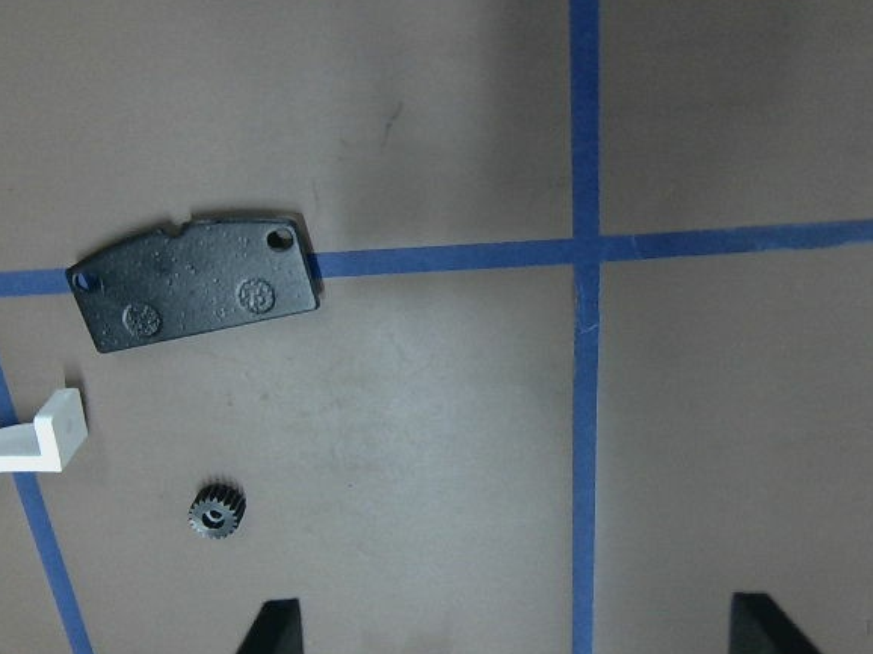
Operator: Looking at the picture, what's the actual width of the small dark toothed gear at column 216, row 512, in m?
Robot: That'd be about 0.021 metres.
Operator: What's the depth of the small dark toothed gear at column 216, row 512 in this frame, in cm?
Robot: 30.6 centimetres.
